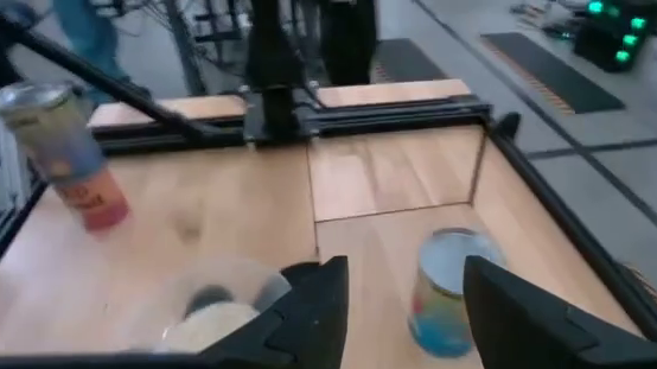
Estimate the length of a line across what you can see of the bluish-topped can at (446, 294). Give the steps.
Actual size ≈ 11.8 cm
Opposite edges: (426, 352), (470, 230)
Apparent size = √((470 - 426)² + (352 - 230)²) = 130 px
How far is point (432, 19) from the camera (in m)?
4.143
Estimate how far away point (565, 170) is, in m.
2.149
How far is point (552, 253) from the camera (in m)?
0.500
